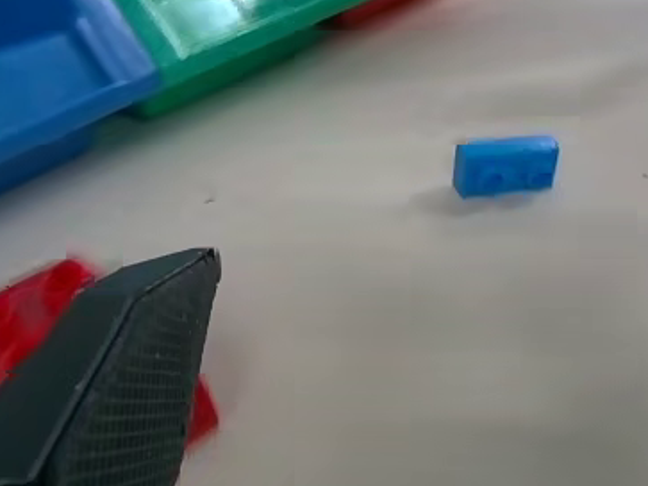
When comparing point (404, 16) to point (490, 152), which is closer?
point (490, 152)

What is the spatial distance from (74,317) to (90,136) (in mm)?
174

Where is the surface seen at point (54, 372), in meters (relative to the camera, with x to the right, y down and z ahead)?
(-0.025, 0.012, 0.069)

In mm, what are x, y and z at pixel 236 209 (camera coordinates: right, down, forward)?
(-25, -10, 214)

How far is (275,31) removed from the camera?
265mm

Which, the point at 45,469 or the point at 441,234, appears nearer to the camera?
the point at 45,469

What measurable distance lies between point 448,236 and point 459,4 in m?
0.208

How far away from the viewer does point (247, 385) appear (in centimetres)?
15.6

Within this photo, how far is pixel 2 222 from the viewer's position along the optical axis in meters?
0.211

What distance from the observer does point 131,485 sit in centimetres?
7.3

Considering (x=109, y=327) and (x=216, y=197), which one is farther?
(x=216, y=197)

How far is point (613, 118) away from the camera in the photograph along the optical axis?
0.255 m

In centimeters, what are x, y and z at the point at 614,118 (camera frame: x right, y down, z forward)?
(11.0, -4.7, 25.5)

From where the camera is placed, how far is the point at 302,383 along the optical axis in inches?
6.12

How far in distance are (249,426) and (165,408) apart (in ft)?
0.224

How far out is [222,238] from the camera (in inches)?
7.97

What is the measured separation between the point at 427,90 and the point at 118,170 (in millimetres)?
122

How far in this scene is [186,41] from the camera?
23.5 cm

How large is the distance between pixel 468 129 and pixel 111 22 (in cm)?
12.3

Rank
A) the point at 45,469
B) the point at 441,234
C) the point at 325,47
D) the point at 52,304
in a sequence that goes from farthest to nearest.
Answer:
1. the point at 325,47
2. the point at 441,234
3. the point at 52,304
4. the point at 45,469

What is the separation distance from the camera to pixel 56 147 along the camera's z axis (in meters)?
0.227

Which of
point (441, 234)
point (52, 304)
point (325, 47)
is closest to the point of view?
point (52, 304)
